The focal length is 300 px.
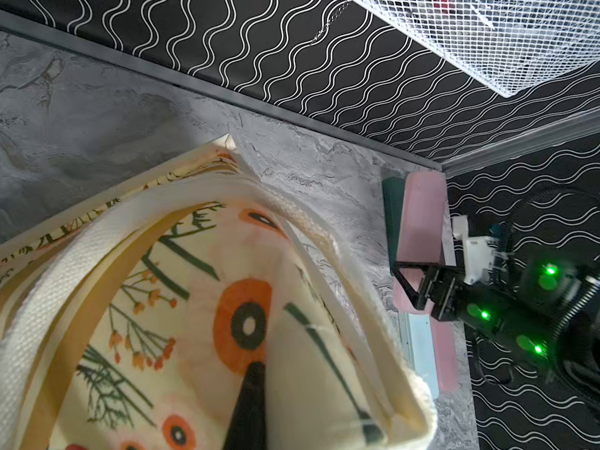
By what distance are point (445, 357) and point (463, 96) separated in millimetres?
504

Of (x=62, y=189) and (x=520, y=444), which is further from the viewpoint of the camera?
(x=520, y=444)

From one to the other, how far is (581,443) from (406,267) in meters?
0.506

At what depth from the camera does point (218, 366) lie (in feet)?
0.374

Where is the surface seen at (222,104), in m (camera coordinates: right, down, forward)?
(-0.125, -0.181, 0.470)

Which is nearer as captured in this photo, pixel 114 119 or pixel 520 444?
pixel 114 119

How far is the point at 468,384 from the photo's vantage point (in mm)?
741

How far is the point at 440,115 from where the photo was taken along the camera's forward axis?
2.102ft

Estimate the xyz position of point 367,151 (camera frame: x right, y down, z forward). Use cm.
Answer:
(14.1, -15.0, 66.2)

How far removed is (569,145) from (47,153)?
93.2cm

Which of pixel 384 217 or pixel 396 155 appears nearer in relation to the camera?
pixel 384 217

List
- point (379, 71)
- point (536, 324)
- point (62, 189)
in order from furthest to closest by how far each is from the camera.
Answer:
point (379, 71) → point (536, 324) → point (62, 189)

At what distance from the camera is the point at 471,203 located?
2.749 ft

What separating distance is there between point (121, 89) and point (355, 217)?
43.8 cm

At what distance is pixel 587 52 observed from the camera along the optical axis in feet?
0.921

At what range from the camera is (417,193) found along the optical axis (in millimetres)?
497

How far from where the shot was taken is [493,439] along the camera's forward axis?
75.1cm

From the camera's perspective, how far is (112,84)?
1.241 ft

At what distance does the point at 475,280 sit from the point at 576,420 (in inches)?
17.66

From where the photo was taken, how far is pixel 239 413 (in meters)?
0.072

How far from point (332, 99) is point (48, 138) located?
44.3 centimetres

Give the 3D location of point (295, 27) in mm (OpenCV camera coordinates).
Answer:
(-7, -254, 409)

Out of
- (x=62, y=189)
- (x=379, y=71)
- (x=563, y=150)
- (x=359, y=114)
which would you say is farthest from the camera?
(x=563, y=150)
